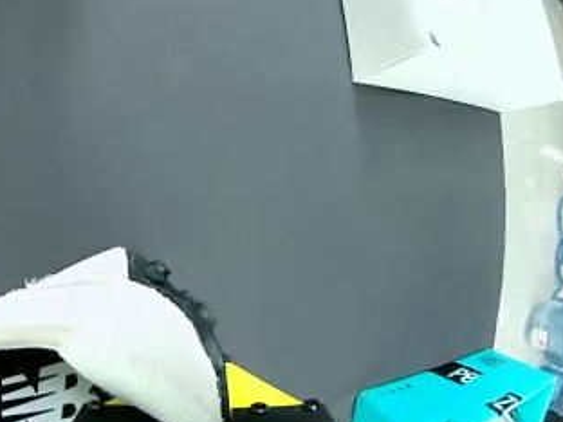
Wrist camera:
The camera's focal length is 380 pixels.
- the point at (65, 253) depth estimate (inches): 12.7
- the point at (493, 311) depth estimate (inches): 22.0
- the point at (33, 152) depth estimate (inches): 12.1
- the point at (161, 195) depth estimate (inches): 14.1
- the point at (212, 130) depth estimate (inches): 14.7
